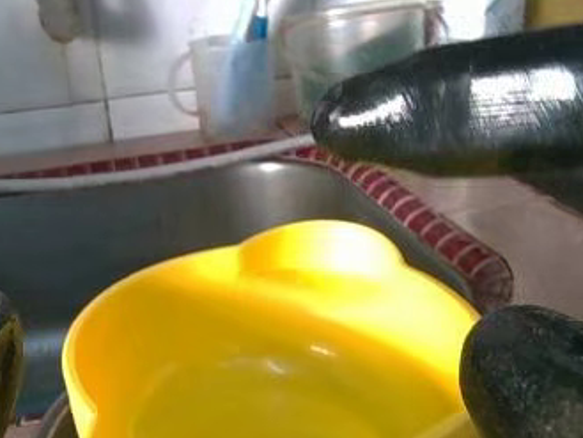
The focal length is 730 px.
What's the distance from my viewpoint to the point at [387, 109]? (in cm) roughly 17.8 centimeters
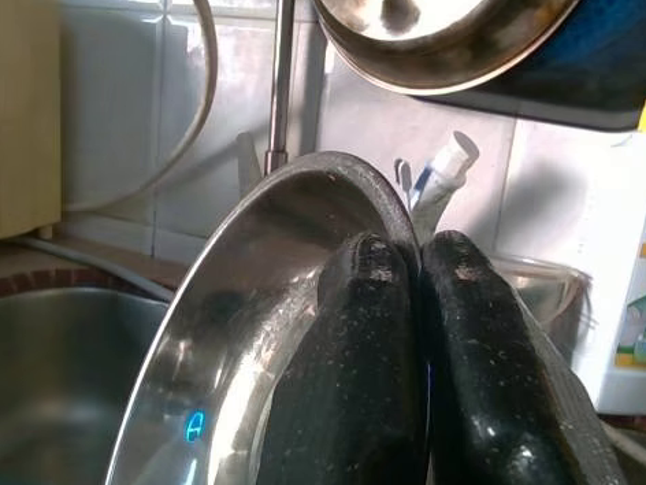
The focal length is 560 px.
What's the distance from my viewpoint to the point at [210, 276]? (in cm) roughly 20.6 centimeters
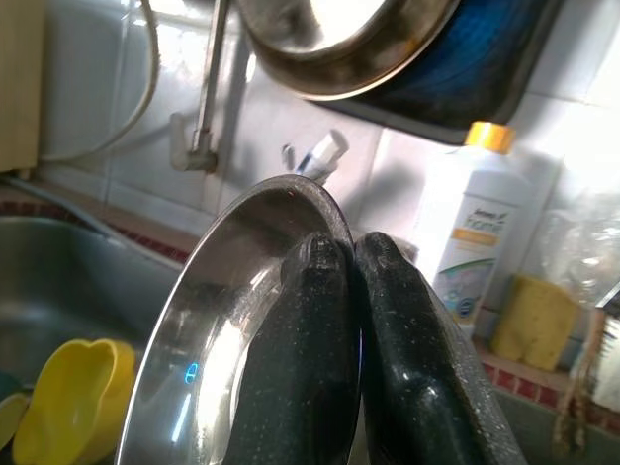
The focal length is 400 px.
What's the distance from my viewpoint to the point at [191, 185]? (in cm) roughly 55.9 centimeters
